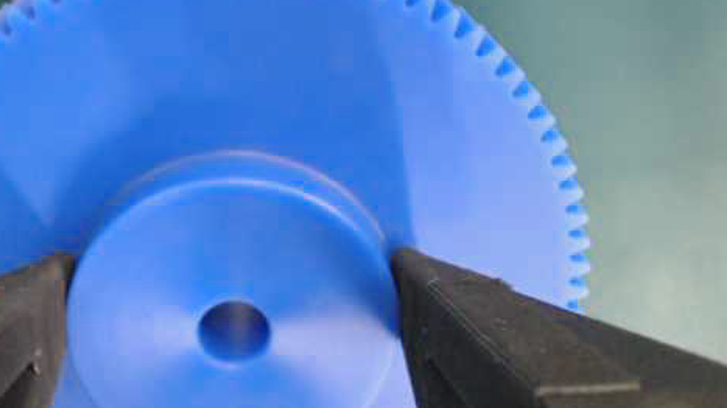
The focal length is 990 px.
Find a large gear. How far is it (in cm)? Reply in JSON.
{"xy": [228, 122], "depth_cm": 15.9}
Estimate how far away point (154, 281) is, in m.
0.154
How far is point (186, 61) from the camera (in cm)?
15.4
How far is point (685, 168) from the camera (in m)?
0.302
